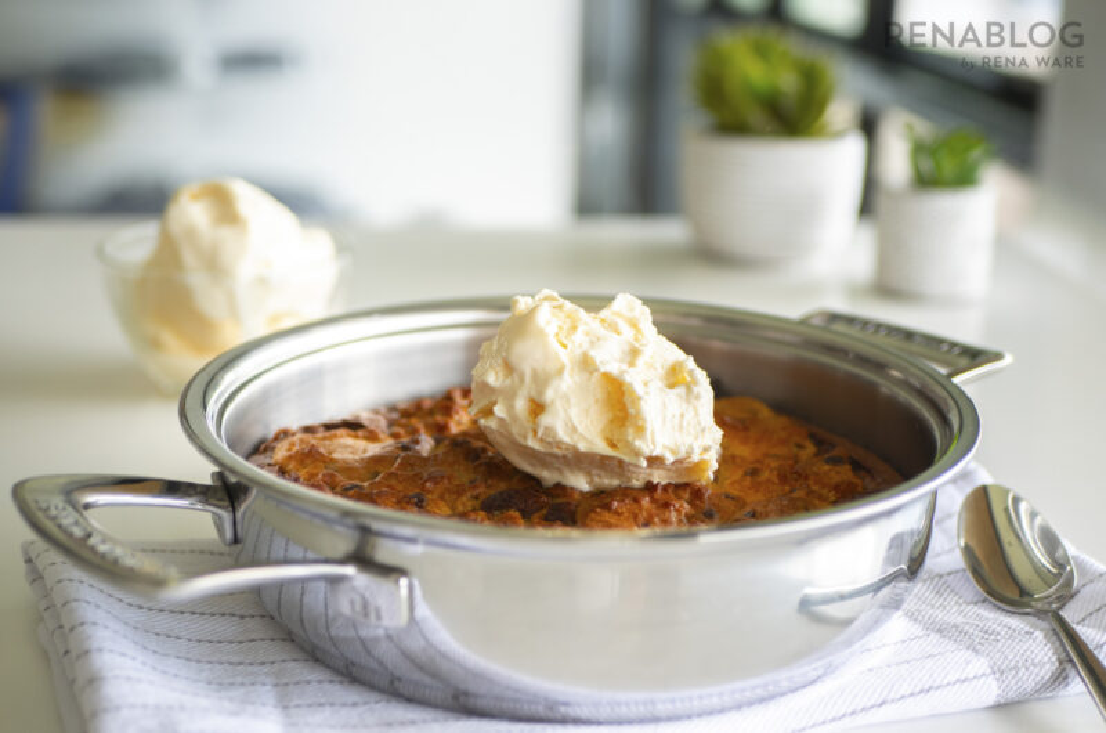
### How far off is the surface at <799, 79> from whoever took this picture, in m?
Around 1.062 m.

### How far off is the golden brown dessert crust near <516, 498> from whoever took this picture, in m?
Around 0.611 m.

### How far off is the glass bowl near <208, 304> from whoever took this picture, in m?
Around 0.819 m.

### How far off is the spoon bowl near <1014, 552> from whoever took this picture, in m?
Around 0.645 m.

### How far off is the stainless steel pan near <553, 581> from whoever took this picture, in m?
Around 0.522 m.

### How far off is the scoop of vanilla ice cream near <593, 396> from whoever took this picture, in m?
Around 0.599 m.

